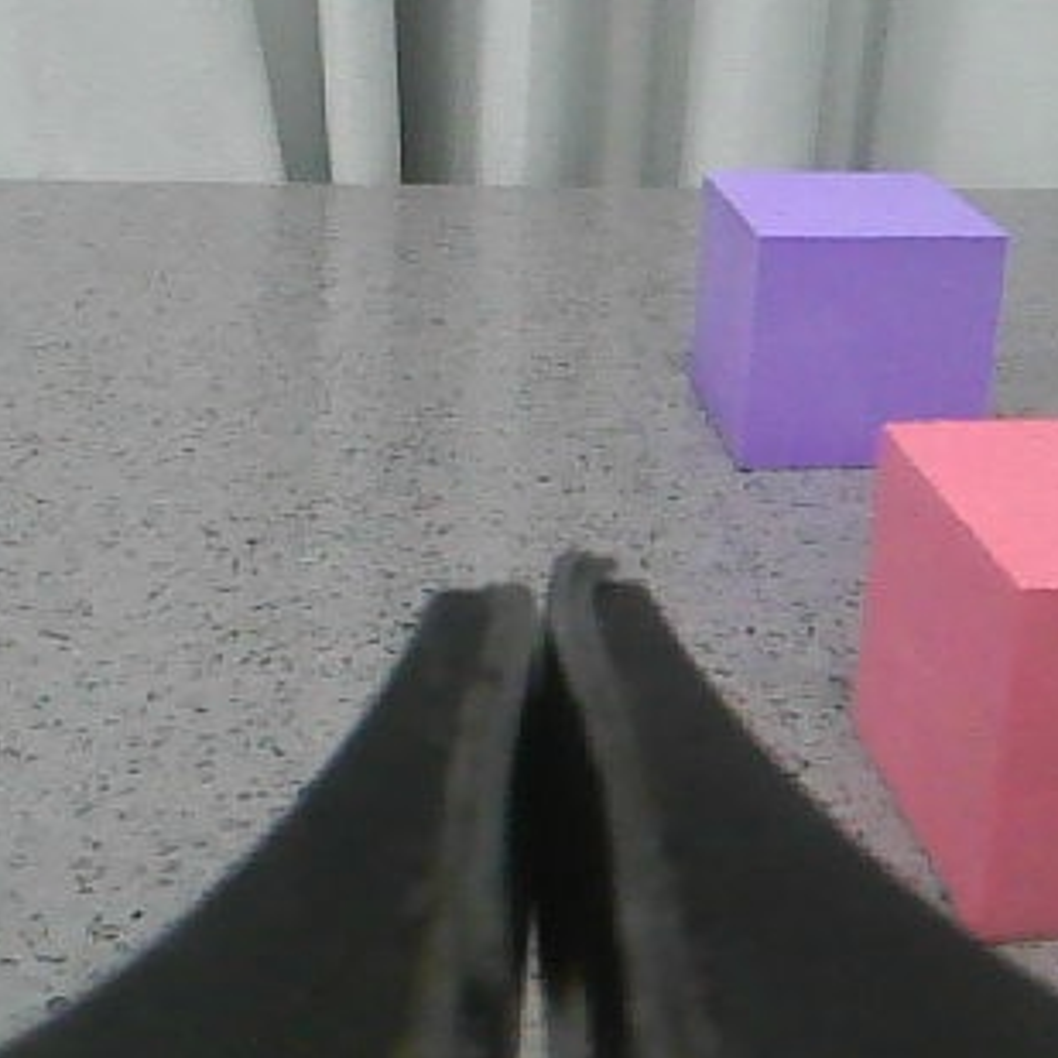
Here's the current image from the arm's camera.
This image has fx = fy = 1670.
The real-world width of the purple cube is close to 78 mm.
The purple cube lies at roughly 393 mm from the camera.
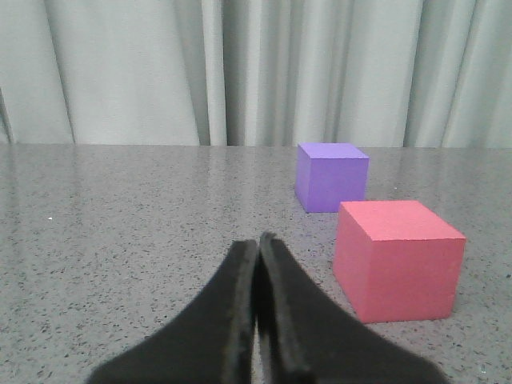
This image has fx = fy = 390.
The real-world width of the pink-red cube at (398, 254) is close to 85 mm.
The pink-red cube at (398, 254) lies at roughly 235 mm from the camera.
